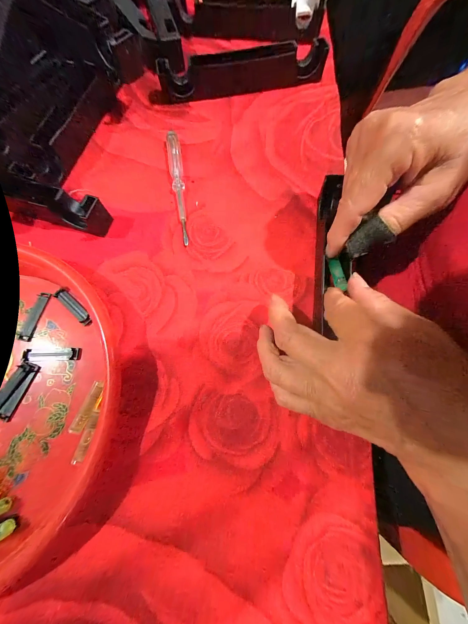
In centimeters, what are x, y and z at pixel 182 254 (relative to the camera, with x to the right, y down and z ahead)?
(-5.1, -5.8, 21.6)

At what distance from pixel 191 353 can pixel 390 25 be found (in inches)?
28.29

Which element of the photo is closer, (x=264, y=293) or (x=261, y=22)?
(x=264, y=293)

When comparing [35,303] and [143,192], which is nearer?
[35,303]

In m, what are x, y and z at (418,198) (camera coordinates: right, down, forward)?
(0.125, -0.077, 0.146)

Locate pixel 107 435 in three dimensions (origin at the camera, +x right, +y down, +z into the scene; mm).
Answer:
(-96, 94, 164)

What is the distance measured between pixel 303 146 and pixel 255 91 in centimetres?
10.2

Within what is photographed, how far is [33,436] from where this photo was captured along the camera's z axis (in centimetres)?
17.3

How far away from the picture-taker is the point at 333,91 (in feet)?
0.871

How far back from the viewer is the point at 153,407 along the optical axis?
180 millimetres

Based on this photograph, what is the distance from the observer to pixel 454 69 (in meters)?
0.486

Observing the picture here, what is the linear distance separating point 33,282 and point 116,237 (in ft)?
0.282

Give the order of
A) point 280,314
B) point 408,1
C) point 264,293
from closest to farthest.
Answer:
point 280,314
point 264,293
point 408,1

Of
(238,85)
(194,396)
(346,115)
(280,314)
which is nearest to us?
(280,314)

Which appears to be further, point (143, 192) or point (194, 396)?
point (143, 192)

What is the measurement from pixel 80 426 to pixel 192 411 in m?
0.088

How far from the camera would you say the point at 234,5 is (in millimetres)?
273

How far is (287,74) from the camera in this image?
0.260 meters

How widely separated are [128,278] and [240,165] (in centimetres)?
17.4

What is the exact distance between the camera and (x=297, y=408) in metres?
0.146

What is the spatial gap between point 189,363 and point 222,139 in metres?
0.252

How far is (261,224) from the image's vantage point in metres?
0.226

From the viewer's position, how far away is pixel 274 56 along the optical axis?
9.53 inches
